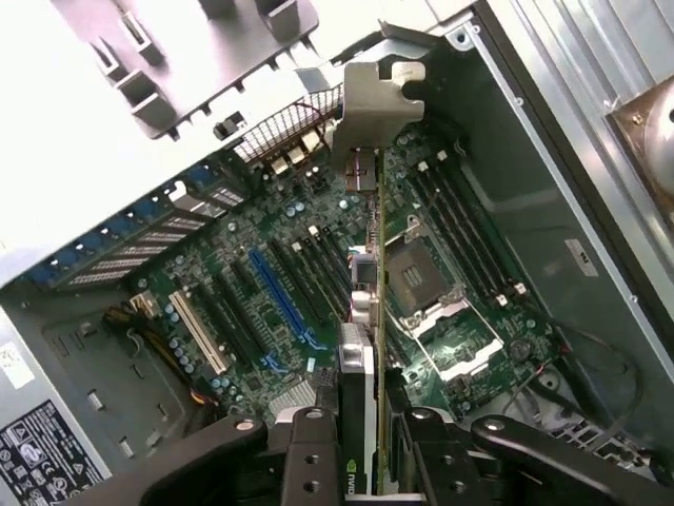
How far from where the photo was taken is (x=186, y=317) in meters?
0.38

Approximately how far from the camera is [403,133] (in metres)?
0.39

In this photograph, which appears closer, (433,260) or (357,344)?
(357,344)

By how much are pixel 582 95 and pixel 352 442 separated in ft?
1.44

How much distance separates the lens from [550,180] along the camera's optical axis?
0.26m

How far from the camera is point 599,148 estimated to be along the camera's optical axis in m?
0.42

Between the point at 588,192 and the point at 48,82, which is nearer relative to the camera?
the point at 588,192

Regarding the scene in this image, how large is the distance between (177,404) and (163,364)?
40mm

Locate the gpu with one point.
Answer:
(364,347)

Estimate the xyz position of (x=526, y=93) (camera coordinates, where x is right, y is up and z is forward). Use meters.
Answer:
(0.113, 0.098, 0.244)

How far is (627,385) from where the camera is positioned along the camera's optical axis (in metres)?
0.32

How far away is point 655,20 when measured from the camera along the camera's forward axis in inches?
16.44

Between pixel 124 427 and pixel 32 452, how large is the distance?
0.05 metres

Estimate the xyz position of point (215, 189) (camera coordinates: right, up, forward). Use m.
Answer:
(-0.086, 0.049, 0.297)

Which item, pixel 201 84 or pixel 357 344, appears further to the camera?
pixel 201 84

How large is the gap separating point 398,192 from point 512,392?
0.737 ft

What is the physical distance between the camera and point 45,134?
412mm

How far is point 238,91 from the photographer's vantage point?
41.0 centimetres
